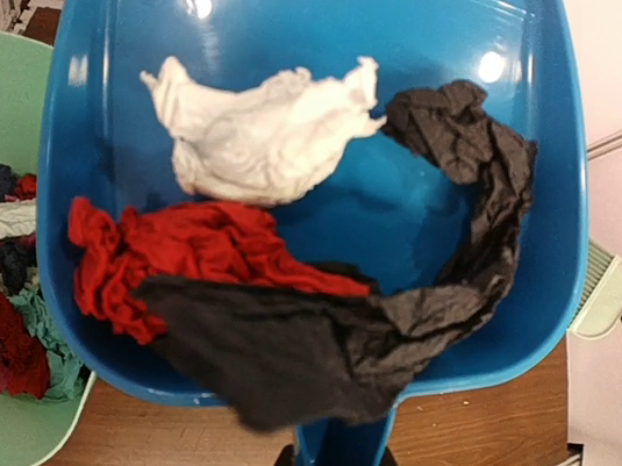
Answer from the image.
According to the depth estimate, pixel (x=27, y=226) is 0.264 meters from the camera.
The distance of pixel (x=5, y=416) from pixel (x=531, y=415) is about 0.807 meters.
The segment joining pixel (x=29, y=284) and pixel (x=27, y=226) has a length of 0.048 meters.
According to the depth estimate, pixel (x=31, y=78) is 0.192 meters from the camera.
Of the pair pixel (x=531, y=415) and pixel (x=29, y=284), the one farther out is pixel (x=531, y=415).
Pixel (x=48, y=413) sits 0.204 meters from the camera.
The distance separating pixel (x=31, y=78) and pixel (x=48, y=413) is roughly 0.217 meters.
